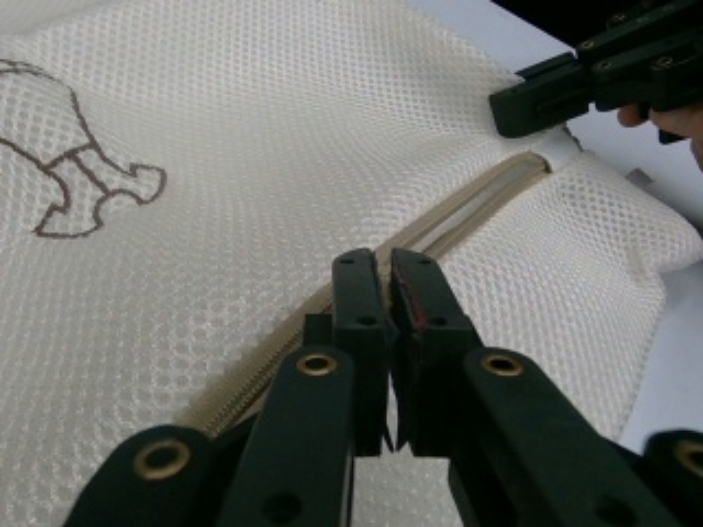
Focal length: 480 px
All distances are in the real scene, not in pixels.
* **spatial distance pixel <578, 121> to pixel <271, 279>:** 27.6 cm
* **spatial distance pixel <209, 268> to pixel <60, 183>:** 6.7 cm
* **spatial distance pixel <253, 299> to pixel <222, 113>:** 12.1 cm
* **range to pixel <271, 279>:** 15.3 cm
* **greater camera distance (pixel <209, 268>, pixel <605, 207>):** Pixel <605, 207>
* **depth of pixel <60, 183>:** 17.0 cm
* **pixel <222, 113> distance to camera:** 22.5 cm
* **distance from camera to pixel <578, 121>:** 33.3 cm
